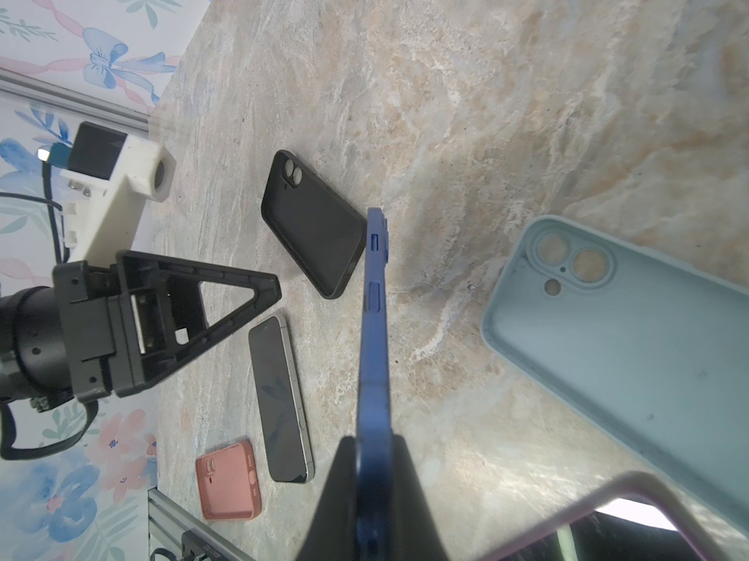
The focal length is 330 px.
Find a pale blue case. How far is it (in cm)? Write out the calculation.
Position in the image: (664, 370)
Endpoints: (662, 471), (736, 286)
Apparent size = sqrt((736 - 662)^2 + (471 - 286)^2) = 199 px
True size: about 7.7 cm
Distance = focal length * true size / apparent size = 330 * 7.7 / 199 = 12.8 cm
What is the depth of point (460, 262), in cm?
20.7
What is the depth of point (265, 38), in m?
0.384
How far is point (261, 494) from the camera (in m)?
0.357
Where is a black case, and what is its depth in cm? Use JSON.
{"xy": [315, 227], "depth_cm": 30.6}
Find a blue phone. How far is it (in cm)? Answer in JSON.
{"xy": [373, 339], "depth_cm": 9.7}
